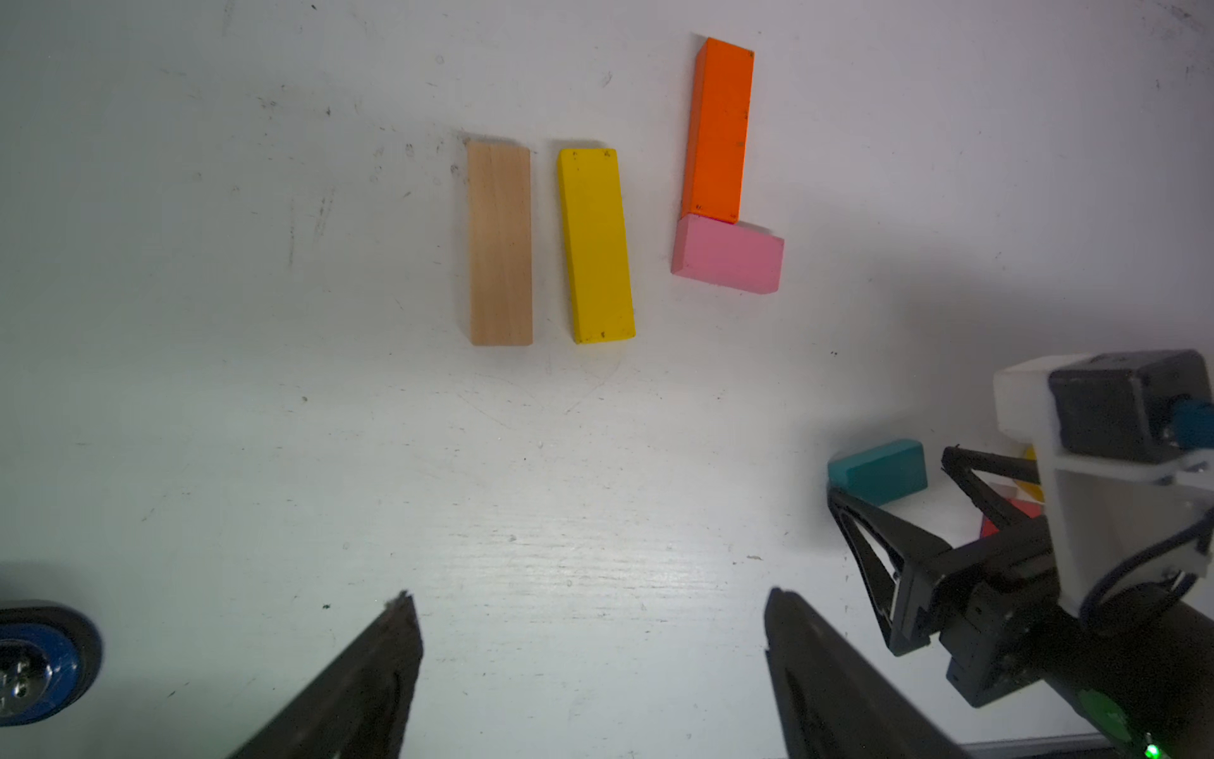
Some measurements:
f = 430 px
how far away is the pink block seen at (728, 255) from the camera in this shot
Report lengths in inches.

Looks like 8.9 in.

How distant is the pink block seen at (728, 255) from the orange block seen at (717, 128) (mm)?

63 mm

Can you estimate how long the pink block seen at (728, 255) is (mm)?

That's around 61 mm.

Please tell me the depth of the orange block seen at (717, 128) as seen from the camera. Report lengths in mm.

Roughly 225 mm from the viewpoint.

